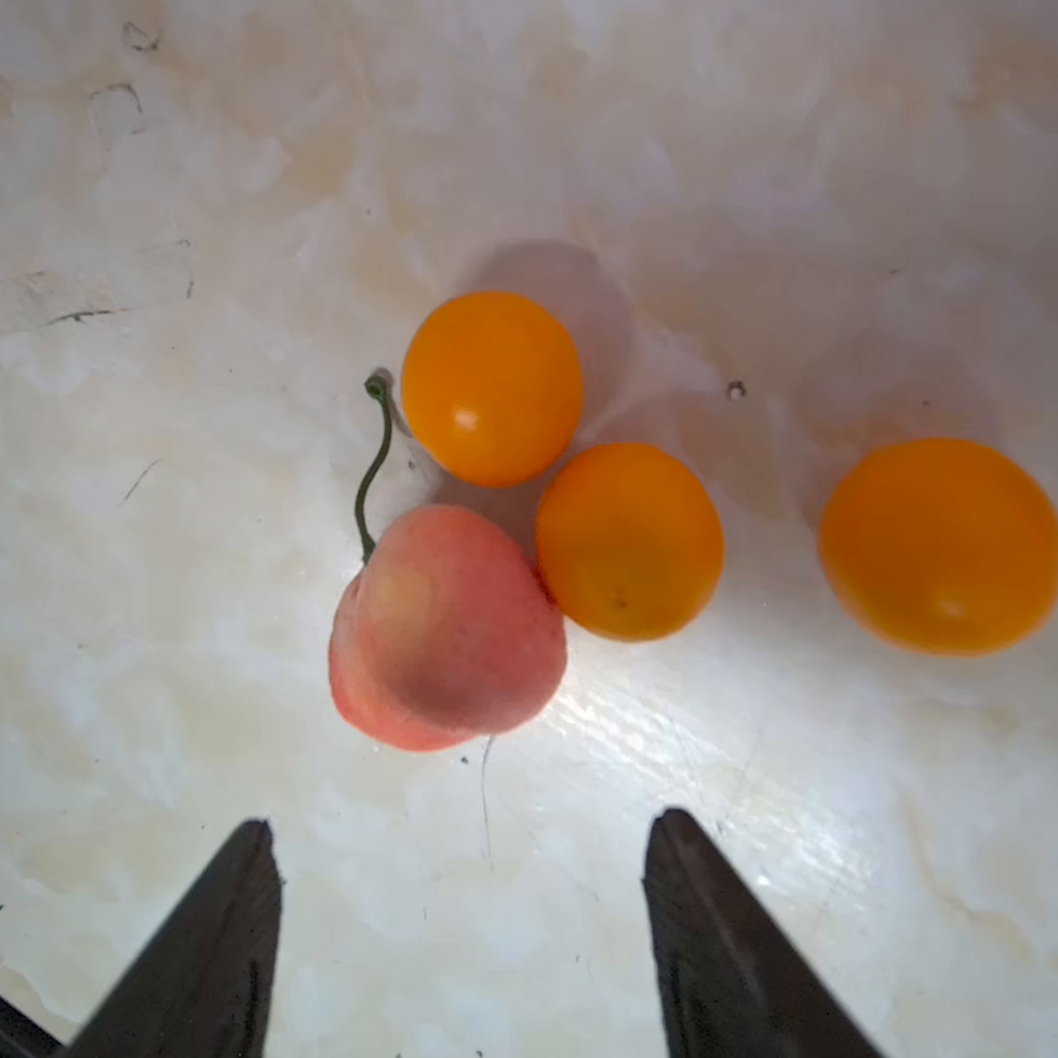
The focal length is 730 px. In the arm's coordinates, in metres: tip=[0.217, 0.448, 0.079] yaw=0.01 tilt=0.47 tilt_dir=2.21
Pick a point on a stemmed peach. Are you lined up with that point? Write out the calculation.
Stemmed peach: at (450, 630)
Where the gripper would land: (508, 743)
Error right in the picture ≈ -0.008 m
Error up in the picture ≈ 0.020 m
Picture right, in the arm's axes = (cos(yaw), sin(yaw)) = (cos(0.01), sin(0.01)) = (1.000, 0.010)
Picture up, in the arm's axes = (-sin(yaw), cos(yaw)) = (-0.010, 1.000)
Move = error right * picture right + error up * picture up = -0.008 * (1.000, 0.010) + 0.020 * (-0.010, 1.000) = (-0.008, 0.020) m
Goal = tip + move = (0.217, 0.448) + (-0.008, 0.020) = (0.209, 0.468) m
Length of the move = sqrt((-0.008)^2 + 0.020^2) = 0.022 m
Lined up (within 0.02 m)? 0.022 >= 0.02, so no
